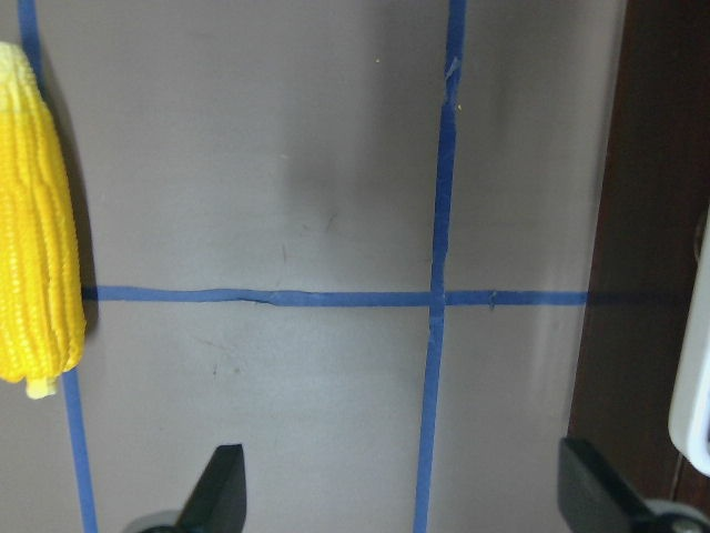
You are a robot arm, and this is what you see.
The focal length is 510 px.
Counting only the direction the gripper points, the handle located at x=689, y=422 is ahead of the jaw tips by 1.3 in.
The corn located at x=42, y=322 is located 8.9 in from the end effector's fingertips.
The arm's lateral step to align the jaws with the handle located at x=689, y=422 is 4.4 in right.
